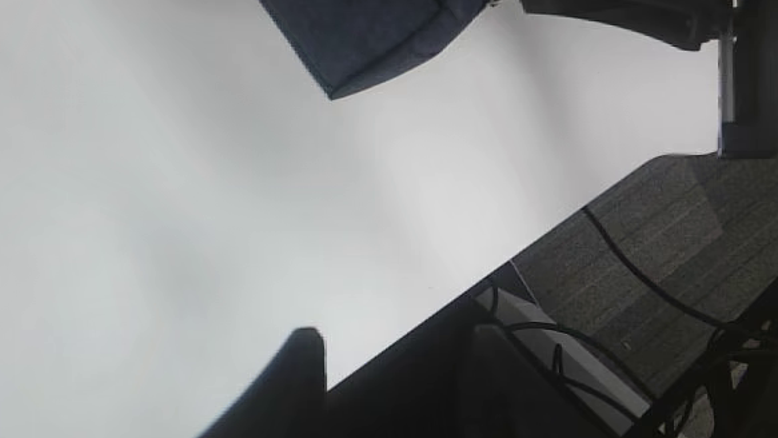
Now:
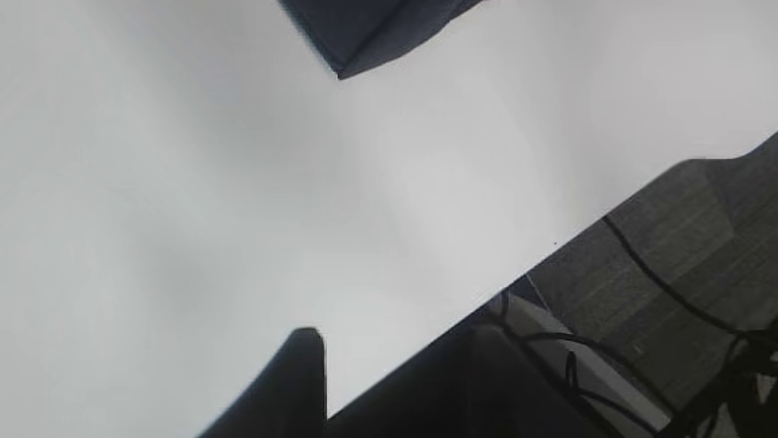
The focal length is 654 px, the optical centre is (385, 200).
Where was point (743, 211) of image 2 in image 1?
[731, 209]
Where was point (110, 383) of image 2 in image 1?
[108, 364]
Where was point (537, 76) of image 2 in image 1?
[516, 74]
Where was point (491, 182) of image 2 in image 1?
[472, 174]
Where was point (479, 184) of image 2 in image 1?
[461, 177]
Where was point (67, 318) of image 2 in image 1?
[68, 302]
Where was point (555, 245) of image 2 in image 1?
[534, 234]
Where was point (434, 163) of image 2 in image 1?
[417, 156]
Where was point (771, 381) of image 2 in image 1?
[743, 367]
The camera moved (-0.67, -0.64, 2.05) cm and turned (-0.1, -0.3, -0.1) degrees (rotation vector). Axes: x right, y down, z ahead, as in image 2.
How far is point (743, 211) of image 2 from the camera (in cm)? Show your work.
Same point in image 1: (731, 209)
Lens distortion: small
Corrected for the turn = (731, 209) rotated by (0.1, 0.3, 0.1) degrees = (735, 208)
Parallax in x = 735 − 743 = -8 px, too small to triangulate
Depth ≈ 151.4 cm
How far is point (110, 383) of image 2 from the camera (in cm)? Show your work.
Same point in image 1: (108, 364)
Lens distortion: small
Corrected for the turn = (108, 364) rotated by (0.1, 0.3, 0.1) degrees = (112, 362)
Parallax in y = 362 − 383 = -21 px
Pixels from centre = 362 − 200 = 162 px
Depth = (focal length × move down − pixels from centre × move ahead) ÷ parallax = (654 × (-0.64) − 162 × 2.05) ÷ (-21) = (-418.56 − 332.1) ÷ (-21) = -750.66 ÷ (-21) = 35.7 cm
